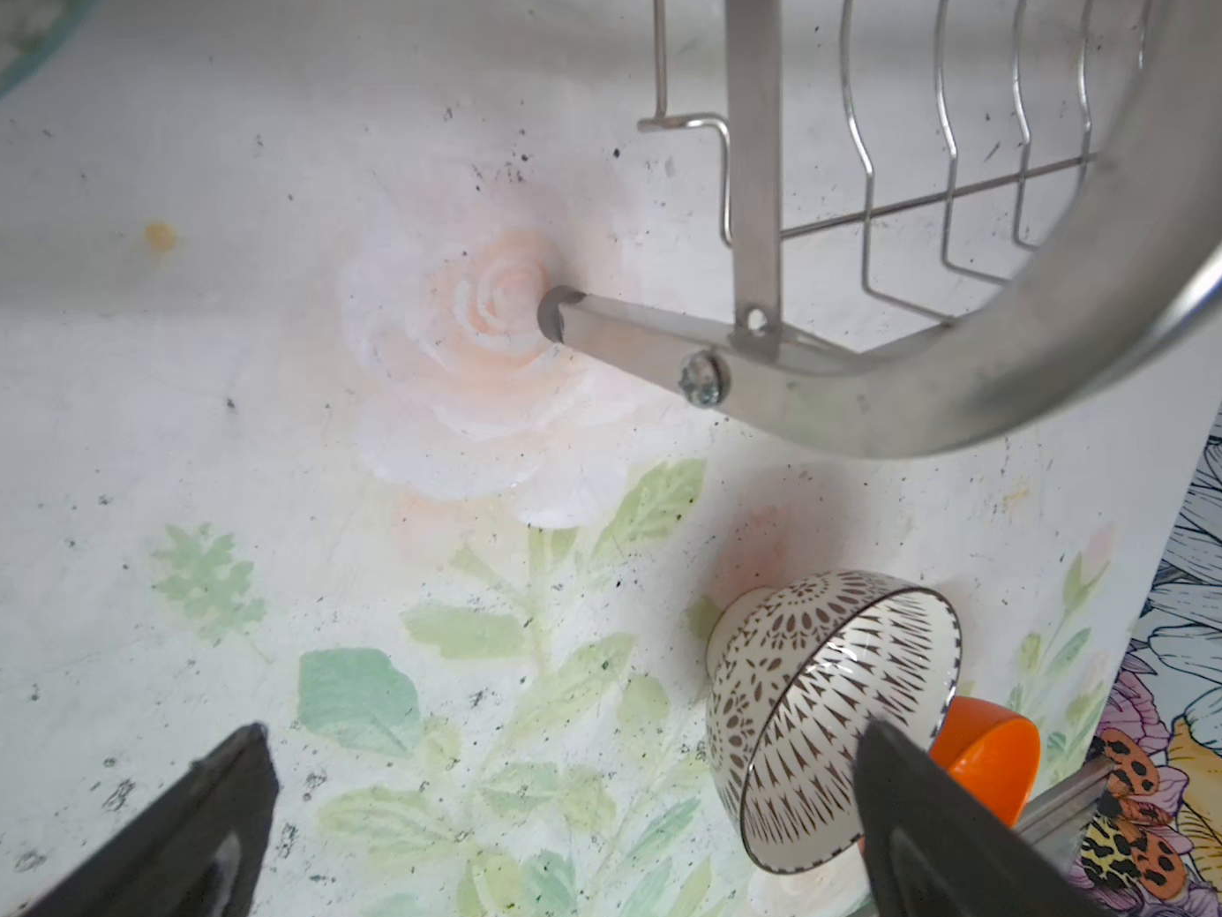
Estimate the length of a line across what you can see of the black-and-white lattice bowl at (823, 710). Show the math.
True size ~ 11.5 cm
Opposite edges: (831, 858), (835, 572)
Size in pixels = sqrt((835 - 831)**2 + (858 - 572)**2) = 286 px
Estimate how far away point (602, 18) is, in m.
0.164
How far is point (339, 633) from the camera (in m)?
0.180
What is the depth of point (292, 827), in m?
0.192
